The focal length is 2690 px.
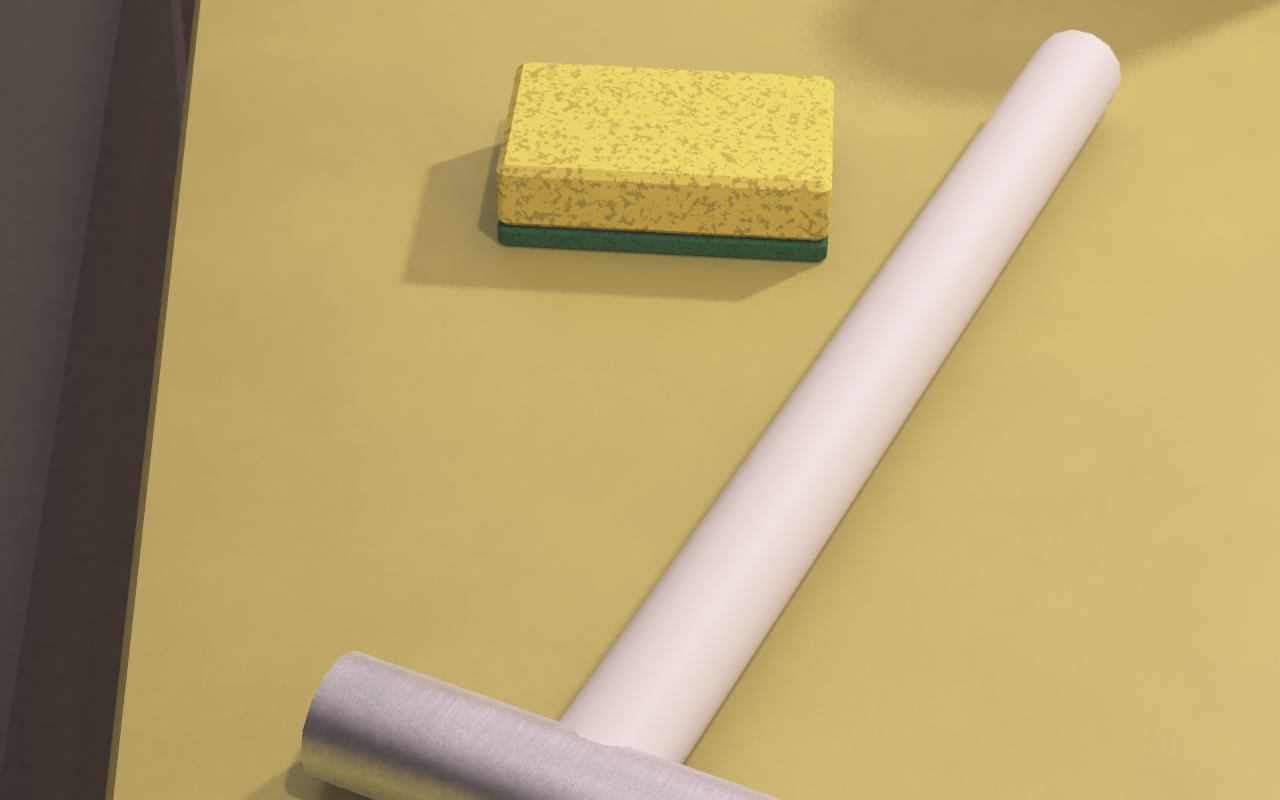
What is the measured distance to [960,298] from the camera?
0.650 m

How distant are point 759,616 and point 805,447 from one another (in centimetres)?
4.9

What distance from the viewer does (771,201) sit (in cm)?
68.3

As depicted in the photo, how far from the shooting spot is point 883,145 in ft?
2.429

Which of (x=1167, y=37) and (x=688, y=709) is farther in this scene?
(x=1167, y=37)

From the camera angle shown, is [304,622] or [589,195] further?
[589,195]

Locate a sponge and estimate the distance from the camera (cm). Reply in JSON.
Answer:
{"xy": [667, 162], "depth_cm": 68.7}

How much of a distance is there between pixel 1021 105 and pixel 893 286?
0.093 metres

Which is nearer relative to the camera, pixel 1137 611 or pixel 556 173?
pixel 1137 611

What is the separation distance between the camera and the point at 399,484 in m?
0.620

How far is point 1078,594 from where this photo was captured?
1.949ft

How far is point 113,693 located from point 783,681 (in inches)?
10.68

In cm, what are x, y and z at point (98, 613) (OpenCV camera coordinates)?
(-15.0, 5.9, 74.4)

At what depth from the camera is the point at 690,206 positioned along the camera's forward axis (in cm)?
68.6

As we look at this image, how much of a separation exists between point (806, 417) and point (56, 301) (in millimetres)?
204

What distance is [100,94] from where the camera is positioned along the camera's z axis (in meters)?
0.785

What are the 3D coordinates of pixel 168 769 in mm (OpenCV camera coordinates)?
(-96, 75, 547)

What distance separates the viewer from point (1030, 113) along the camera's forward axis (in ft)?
2.317
